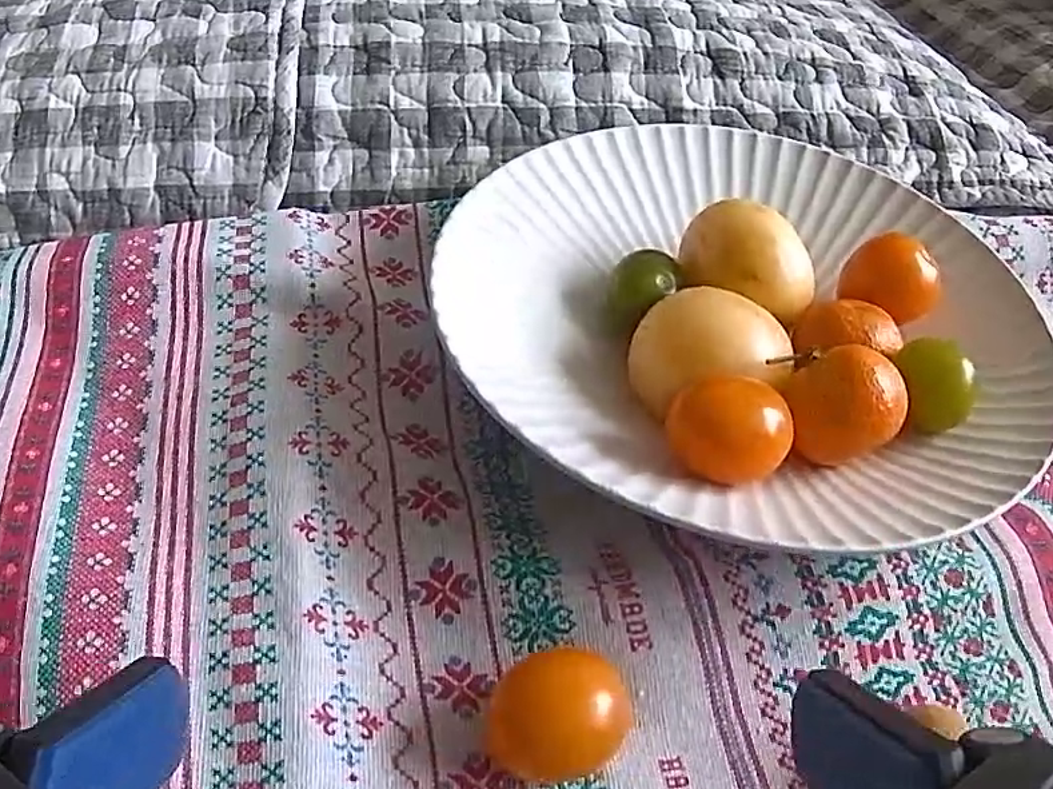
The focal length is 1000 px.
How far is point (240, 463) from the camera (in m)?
0.289
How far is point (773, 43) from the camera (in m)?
0.408
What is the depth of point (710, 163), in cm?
37.1
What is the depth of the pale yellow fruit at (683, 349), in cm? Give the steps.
Real size ≈ 4.7 cm
Opposite edges: (628, 365), (778, 323)
Size in the image = √((778 - 628)² + (365 - 323)²) = 156 px
Distance = focal length · real size / size in the image = 1000 · 4.7 / 156 = 30.1 cm
